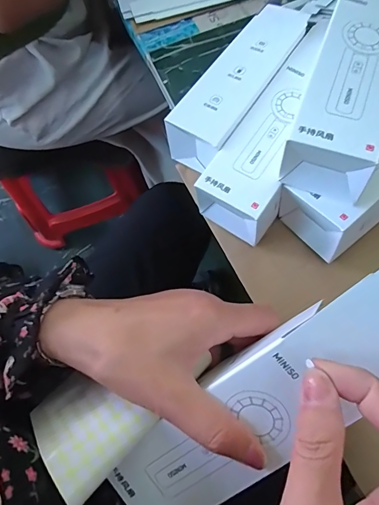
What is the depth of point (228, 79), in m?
0.350
